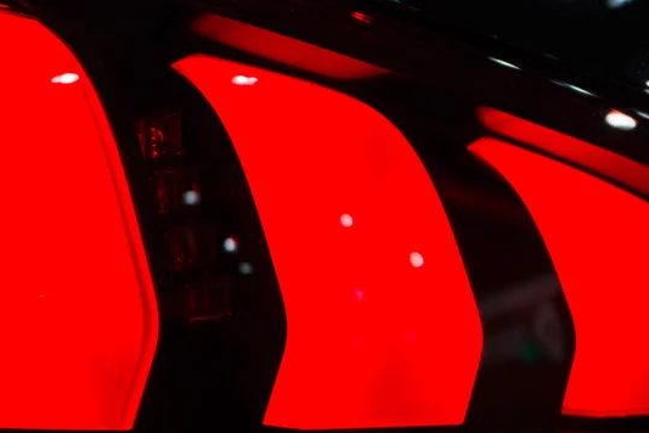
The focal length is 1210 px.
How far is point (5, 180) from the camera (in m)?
0.371
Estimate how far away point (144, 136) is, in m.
0.365
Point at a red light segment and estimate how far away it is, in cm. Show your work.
Location: (349, 256)
Endpoints: (272, 73), (418, 423)
Span in pixels = sqrt((418 - 272)^2 + (423 - 73)^2) = 379 px
Actual span: about 12.0 cm
Distance from the camera = focal length * actual span / span in pixels = 1210 * 12.0 / 379 = 38.3 cm
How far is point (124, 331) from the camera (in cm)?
37.4
